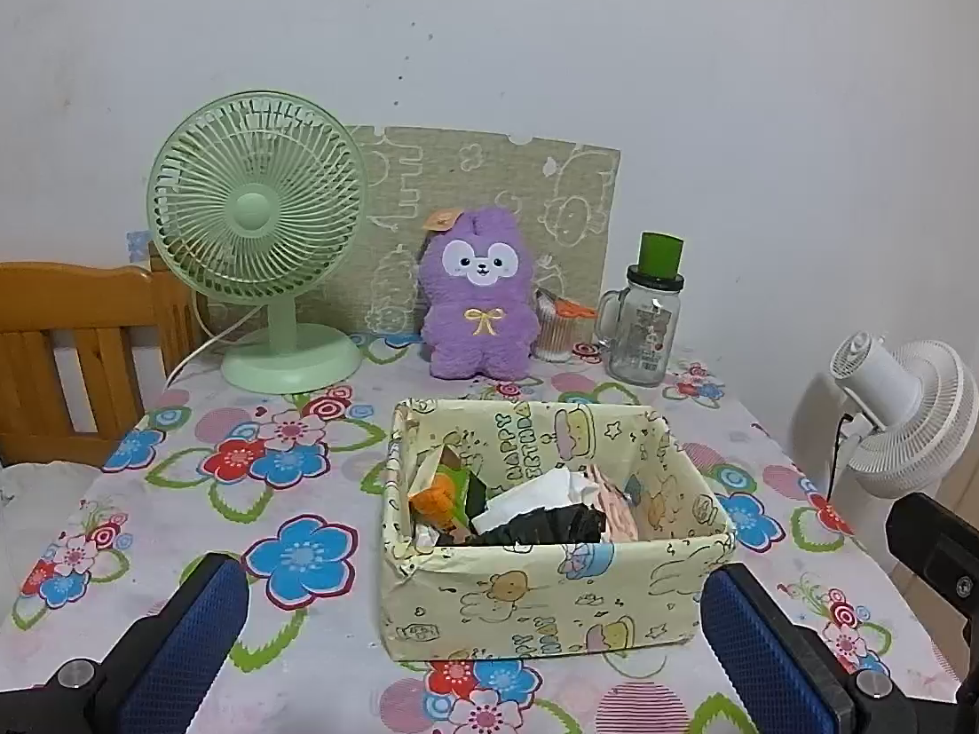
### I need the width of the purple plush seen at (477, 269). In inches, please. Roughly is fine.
5 inches

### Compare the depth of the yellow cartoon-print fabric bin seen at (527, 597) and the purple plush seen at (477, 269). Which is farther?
the purple plush

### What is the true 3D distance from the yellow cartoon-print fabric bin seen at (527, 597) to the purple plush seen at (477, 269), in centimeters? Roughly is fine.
44 centimeters

